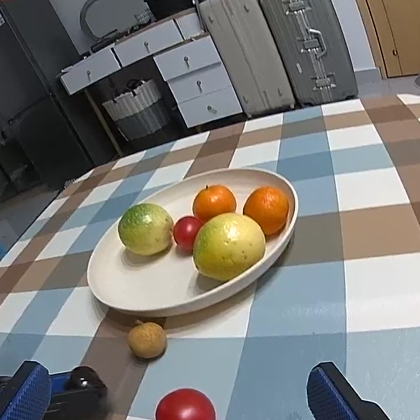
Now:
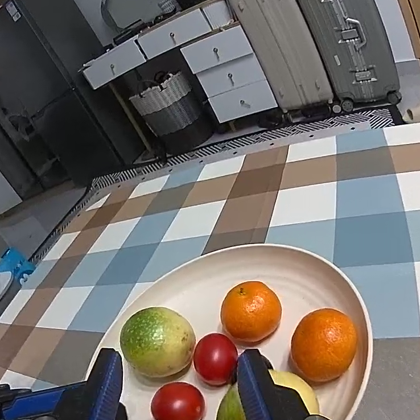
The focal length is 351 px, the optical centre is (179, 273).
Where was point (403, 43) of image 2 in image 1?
[363, 52]
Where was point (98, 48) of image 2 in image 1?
[75, 56]
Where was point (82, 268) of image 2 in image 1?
[74, 218]
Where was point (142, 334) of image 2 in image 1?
[137, 216]
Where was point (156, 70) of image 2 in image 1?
[129, 77]
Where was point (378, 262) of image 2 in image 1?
[307, 178]
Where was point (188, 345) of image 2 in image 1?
[169, 225]
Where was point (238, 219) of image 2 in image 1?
[204, 168]
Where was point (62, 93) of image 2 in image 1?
[40, 98]
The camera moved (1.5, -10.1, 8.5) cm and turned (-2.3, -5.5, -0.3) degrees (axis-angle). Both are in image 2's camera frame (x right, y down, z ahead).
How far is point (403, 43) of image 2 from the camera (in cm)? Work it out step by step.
Match in image 1: (363, 52)
Lens distortion: too large to triangulate
Depth ≈ 149.5 cm
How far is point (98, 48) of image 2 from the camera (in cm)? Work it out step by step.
Match in image 1: (75, 56)
Lens distortion: too large to triangulate
Depth ≈ 213.4 cm
